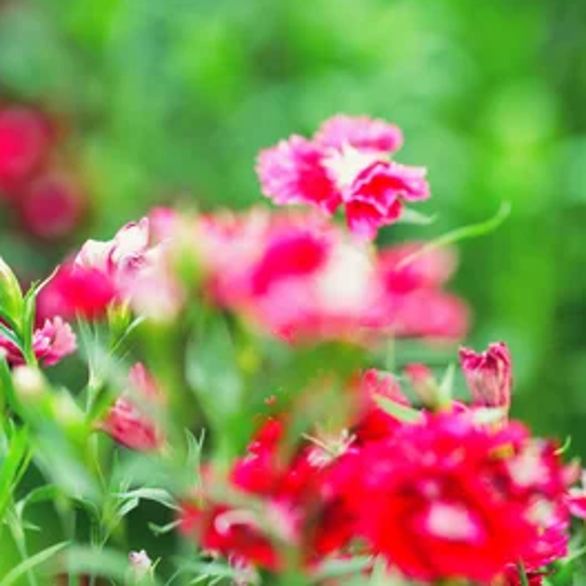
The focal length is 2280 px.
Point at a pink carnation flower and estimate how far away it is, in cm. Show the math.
Location: (345, 174)
Edge pixels: (258, 163), (427, 185)
Span in pixels = √((427 - 258)² + (185 - 163)²) = 170 px
Physical span ≈ 4.0 cm
Distance from the camera = focal length × physical span / span in pixels = 2280 × 4.0 / 170 = 53.6 cm
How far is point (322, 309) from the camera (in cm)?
42.0
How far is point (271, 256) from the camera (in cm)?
43.3
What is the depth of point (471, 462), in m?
0.439
